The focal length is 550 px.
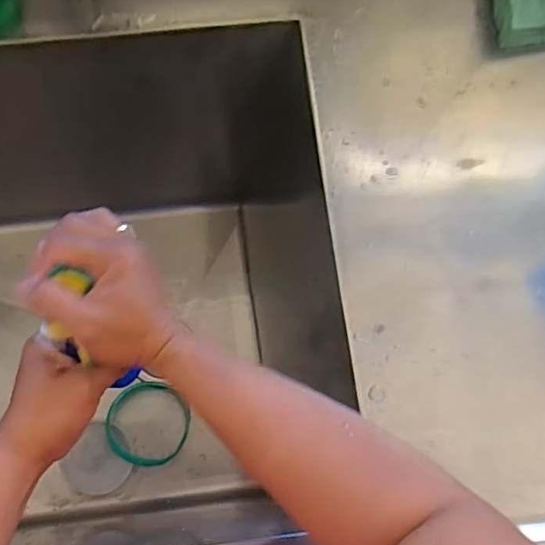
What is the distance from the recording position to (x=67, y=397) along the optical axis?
0.362 m

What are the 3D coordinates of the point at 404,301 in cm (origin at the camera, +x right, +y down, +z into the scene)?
(11.3, 3.2, 51.7)

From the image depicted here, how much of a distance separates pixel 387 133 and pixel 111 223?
283mm

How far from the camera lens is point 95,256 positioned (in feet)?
1.154

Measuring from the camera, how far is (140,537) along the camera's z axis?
29.35 inches

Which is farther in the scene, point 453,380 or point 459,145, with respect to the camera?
point 459,145

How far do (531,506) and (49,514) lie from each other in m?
0.606

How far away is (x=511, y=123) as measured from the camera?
60.1cm

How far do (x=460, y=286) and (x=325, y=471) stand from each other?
0.265 m

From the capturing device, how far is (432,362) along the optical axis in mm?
506

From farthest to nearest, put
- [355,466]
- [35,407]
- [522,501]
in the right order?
[522,501] → [35,407] → [355,466]

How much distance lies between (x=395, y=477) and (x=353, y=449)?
0.091ft

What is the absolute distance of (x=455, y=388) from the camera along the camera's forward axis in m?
0.501

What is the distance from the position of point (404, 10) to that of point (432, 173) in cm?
16.4

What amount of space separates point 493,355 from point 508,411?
50 millimetres

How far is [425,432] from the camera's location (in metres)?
0.487

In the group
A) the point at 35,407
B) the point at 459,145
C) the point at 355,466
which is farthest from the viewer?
the point at 459,145

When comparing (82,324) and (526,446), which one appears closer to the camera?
(82,324)

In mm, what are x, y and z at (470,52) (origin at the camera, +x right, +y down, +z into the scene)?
(177, -194, 609)

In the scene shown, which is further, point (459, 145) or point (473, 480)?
point (459, 145)

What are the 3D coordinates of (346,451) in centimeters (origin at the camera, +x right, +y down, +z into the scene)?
(4.4, 10.9, 32.8)

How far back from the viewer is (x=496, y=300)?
527 millimetres

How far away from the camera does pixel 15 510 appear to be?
1.101 feet
